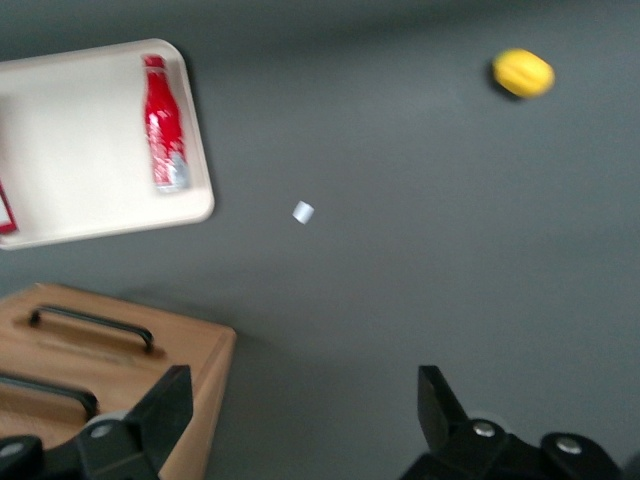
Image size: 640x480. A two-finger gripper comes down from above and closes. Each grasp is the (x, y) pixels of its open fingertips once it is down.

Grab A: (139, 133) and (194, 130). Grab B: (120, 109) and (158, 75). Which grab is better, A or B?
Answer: A

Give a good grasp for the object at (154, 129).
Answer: [[142, 126], [189, 121]]

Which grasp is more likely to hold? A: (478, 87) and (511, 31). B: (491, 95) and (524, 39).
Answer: B

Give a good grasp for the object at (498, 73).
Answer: [[505, 98], [533, 50]]

